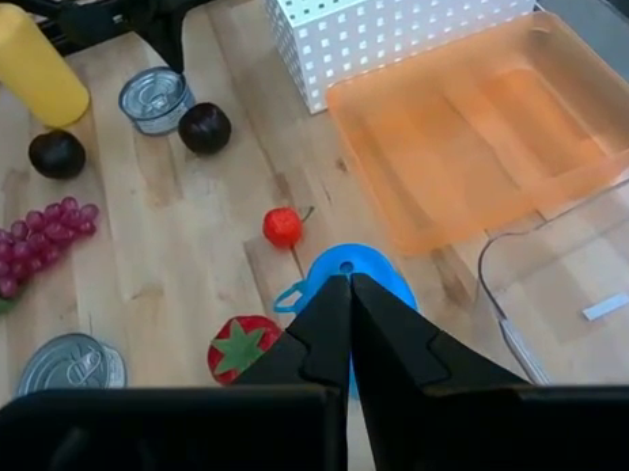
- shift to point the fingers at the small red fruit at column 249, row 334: left: 0.061 metres / down: 0.144 metres
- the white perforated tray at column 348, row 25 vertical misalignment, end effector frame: up: 0.086 metres
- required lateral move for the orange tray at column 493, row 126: right
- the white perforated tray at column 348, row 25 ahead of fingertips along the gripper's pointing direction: 0.377 metres
